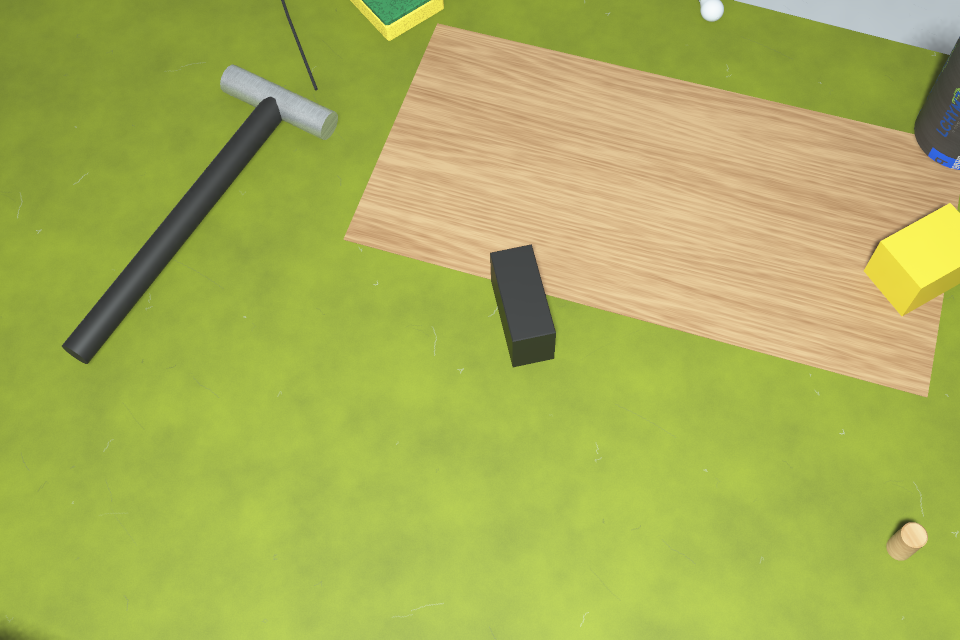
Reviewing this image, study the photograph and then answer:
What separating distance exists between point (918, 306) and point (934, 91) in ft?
0.601

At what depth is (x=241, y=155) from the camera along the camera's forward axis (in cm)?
96.6

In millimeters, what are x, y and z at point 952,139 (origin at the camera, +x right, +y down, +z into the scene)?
(395, -151, 928)

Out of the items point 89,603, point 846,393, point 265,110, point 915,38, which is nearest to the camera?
point 89,603

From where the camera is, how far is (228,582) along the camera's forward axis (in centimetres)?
82.1

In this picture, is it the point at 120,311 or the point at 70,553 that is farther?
the point at 120,311

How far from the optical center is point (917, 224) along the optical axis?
2.898 feet

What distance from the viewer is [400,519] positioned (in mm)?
839

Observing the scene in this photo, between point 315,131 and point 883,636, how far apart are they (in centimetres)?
61.4

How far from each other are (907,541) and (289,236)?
21.44 inches

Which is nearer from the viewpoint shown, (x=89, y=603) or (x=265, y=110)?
(x=89, y=603)

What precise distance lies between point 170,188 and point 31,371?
0.198 m

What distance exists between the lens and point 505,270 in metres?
0.874

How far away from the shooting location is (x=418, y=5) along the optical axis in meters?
1.031

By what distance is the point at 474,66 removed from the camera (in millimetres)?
1028

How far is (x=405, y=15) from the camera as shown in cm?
103.0

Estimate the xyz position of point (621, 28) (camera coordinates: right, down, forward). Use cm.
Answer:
(13.3, -27.4, 104.4)
